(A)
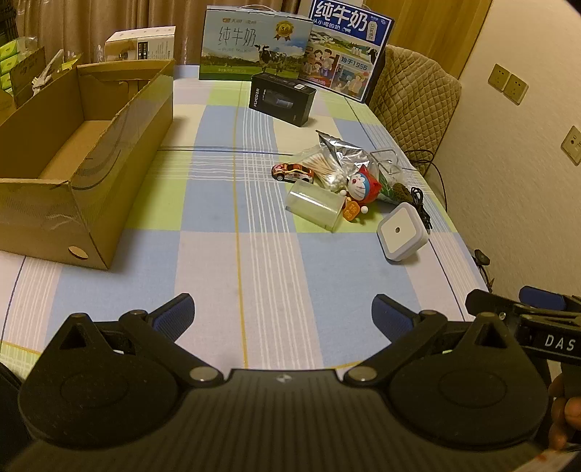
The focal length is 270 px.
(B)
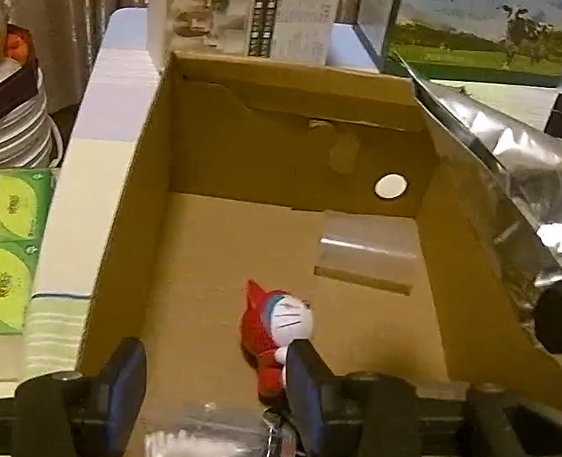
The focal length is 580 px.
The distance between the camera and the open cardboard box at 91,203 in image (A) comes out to 19.8 cm.
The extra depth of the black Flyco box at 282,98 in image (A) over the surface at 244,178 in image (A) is 10.3 cm.
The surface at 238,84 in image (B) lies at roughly 37.9 cm from the camera.
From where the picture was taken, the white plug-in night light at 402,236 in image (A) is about 32.5 cm away.
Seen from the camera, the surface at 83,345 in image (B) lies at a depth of 19.3 cm.
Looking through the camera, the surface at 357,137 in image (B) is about 40.7 cm away.
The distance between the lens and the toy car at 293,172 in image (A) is 39.7 cm.
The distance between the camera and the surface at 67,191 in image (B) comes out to 43.0 cm.
